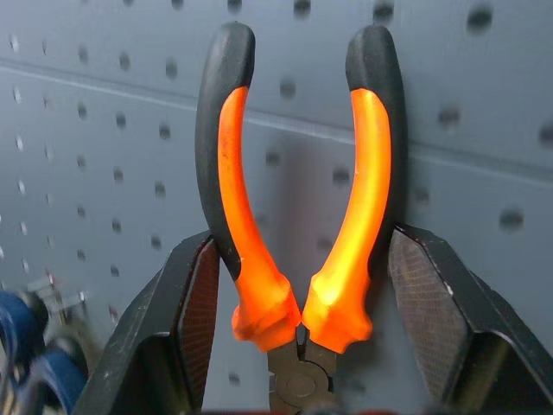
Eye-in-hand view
**Question:** Along the viewing direction, how far away is the point seen at column 352, row 238? Reply in plain English.
**Answer:** Its depth is about 8.8 cm.

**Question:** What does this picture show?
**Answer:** It shows pliers with orange and black handles in front of a gray panel with holes, with a gripper's dark fingers on either side.

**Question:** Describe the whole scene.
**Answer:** A pair of pliers with spread orange and black handles is in front of a gray perforated panel. Two dark gripper fingers with reddish-brown inner pads reach in from the lower edge, one on each side of the tool. Part of a blurry blue object is visible at the lower left.

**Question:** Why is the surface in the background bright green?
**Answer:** It isn't green; the background surface is gray.

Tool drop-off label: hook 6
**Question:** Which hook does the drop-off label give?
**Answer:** The label gives hook 6.

**Question:** What's the distance to point column 376, row 262 from the camera position? Reply in plain English.
**Answer:** Point column 376, row 262 sits about 9.1 cm away.

